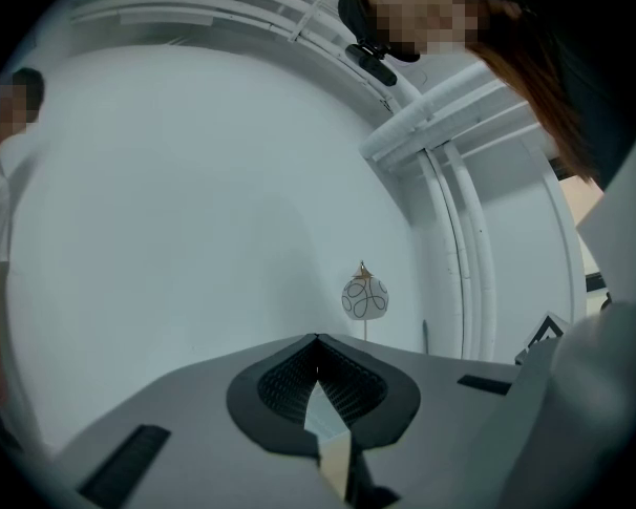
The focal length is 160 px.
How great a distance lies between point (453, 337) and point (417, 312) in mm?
346

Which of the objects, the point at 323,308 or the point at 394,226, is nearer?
the point at 323,308

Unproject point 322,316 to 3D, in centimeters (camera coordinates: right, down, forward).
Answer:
(1.8, 23.4, 57.2)

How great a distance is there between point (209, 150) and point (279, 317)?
25.27 inches

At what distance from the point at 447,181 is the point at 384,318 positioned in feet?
3.287

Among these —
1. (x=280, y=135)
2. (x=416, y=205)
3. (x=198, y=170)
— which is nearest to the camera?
(x=198, y=170)

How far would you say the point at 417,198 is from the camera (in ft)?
3.888

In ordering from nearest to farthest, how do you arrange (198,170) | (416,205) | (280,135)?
(198,170) < (280,135) < (416,205)

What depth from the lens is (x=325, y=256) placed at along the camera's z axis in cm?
63.7

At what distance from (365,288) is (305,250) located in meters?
0.280

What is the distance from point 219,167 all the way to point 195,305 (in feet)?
1.506

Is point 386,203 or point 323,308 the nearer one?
point 323,308

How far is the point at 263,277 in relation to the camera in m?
0.484

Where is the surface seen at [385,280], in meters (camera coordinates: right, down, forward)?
(0.378, 0.145, 0.839)

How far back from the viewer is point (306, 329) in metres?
0.525

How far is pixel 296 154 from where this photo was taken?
2.179 feet

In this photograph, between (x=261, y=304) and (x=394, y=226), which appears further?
(x=394, y=226)

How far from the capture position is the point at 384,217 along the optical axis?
3.170 ft

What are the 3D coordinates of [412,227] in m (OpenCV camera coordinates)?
(0.786, -0.229, 1.197)

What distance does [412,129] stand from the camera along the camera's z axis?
81.7cm

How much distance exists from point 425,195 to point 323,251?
1.103 metres

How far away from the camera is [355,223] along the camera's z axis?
0.783 metres

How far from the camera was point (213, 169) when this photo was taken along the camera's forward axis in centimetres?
44.8
